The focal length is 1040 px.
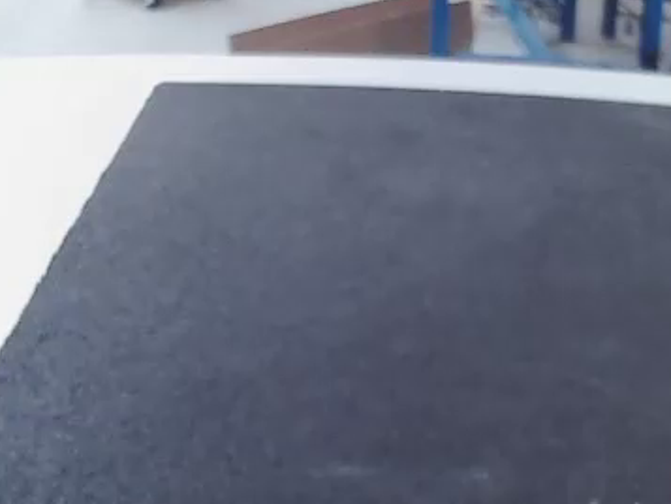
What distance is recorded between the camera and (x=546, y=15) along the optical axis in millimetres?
4446

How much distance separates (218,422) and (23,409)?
0.309 ft

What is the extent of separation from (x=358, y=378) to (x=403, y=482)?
8.3 centimetres

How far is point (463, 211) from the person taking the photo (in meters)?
0.696

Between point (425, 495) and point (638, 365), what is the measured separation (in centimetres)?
16.2

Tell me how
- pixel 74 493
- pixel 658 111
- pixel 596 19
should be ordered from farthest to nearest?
pixel 596 19 → pixel 658 111 → pixel 74 493

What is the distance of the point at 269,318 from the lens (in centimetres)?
55.5

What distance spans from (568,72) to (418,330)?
589 millimetres

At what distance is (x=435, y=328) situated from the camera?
1.808 ft

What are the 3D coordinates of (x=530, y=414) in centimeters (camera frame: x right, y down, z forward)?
(9.3, 7.6, 47.9)

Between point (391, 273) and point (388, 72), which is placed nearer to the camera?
point (391, 273)

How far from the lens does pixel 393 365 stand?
516 mm

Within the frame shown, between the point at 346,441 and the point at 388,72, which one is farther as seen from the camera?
the point at 388,72

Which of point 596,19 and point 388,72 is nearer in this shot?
point 388,72

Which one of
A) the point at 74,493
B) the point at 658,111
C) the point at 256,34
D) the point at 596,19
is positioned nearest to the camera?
the point at 74,493

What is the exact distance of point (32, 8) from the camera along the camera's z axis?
4.731 meters

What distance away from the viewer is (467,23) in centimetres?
333.1

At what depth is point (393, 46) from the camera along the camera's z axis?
3.144 meters

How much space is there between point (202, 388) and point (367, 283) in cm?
14.2

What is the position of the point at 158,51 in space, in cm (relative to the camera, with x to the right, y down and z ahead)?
(-68.8, -79.0, 397.1)

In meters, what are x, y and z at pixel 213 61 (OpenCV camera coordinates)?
(-0.125, -0.197, 1.052)

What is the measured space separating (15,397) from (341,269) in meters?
0.215

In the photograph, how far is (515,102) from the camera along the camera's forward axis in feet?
3.049
